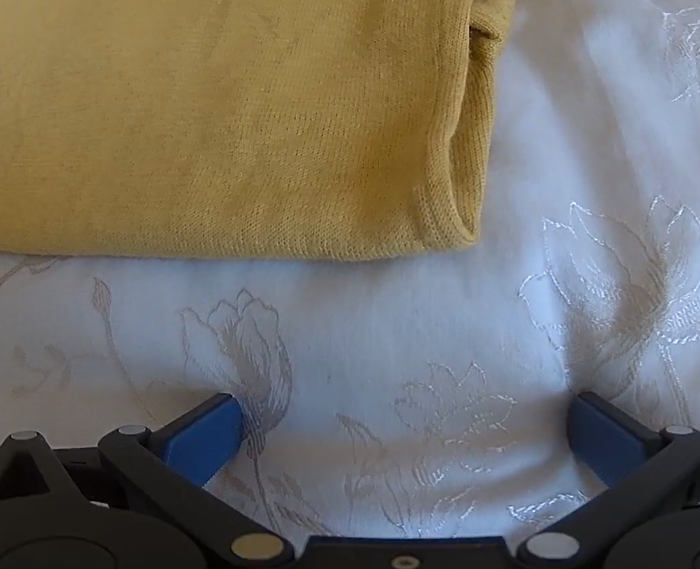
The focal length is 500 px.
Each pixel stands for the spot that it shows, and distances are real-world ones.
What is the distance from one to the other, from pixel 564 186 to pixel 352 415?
0.08 m

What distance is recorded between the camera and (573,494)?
0.11m

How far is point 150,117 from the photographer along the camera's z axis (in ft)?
0.56

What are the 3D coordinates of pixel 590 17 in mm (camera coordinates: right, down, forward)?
(86, -99, 149)

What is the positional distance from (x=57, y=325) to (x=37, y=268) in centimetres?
2.8

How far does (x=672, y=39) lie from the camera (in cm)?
13.8

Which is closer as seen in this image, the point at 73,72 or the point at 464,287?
the point at 464,287

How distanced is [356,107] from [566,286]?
8.5cm

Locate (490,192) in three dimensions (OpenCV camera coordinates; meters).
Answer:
(0.038, -0.025, 0.130)

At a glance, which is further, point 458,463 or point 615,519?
point 458,463

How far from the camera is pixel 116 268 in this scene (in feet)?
0.50

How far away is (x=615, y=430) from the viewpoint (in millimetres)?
87

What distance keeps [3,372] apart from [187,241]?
0.09 metres

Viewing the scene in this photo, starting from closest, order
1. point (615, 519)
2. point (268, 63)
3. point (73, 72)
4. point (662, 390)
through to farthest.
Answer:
point (615, 519) < point (662, 390) < point (268, 63) < point (73, 72)

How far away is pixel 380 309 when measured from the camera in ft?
0.41

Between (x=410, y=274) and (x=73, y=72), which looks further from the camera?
(x=73, y=72)

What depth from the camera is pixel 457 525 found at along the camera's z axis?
11.1 centimetres

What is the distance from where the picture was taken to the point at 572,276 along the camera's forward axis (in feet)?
0.38

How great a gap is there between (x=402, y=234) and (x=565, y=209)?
0.04 m

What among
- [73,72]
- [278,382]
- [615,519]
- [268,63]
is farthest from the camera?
[73,72]

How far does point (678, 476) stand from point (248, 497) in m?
0.10

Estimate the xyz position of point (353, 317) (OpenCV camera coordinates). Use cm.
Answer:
(0.1, 0.8, 12.6)

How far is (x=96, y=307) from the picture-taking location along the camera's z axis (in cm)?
14.7
